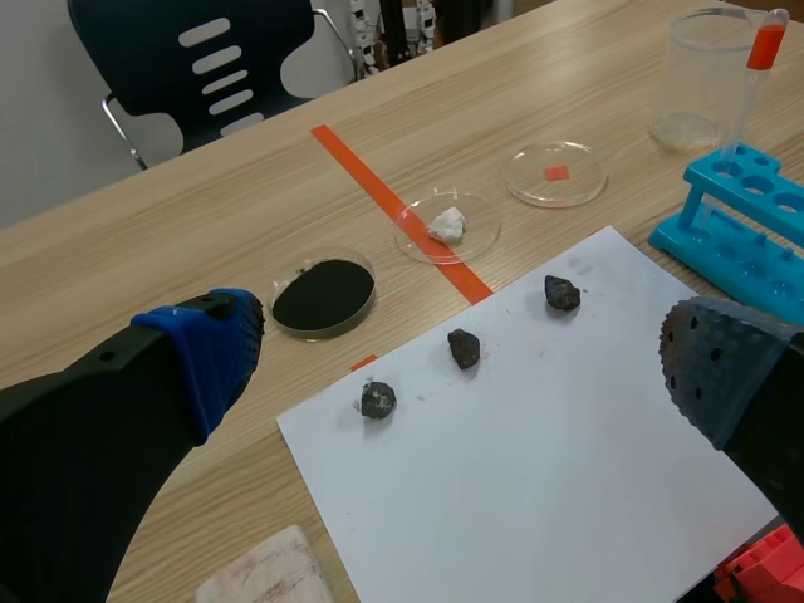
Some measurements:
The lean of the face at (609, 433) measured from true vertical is 90 degrees.
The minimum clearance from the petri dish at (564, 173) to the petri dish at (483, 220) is 3cm.
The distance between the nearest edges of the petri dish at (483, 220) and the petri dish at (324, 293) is 3cm.
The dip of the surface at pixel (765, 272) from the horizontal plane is 4 degrees.
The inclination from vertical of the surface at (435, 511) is 89 degrees.
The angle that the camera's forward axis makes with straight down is 41 degrees.
